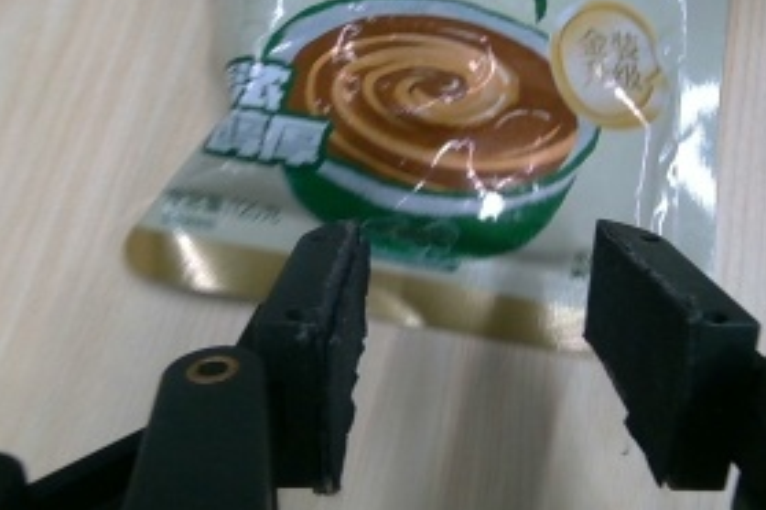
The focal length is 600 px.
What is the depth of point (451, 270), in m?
0.125
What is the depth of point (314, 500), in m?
0.116
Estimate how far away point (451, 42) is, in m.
0.131
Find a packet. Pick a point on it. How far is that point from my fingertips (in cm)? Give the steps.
Where the fingertips would meet: at (476, 270), depth: about 11.4 cm
Packet: at (470, 45), depth: about 13.1 cm
Ahead = object depth - fingertip depth = 13.1 - 11.4 = 1.7 cm
Right of the fingertips: about 0.0 cm
Down from the fingertips: about -4.8 cm
Total distance = sqrt(ahead^2 + right^2 + down^2) = sqrt(1.7^2 + 0.0^2 + (-4.8)^2) = 5.1 cm
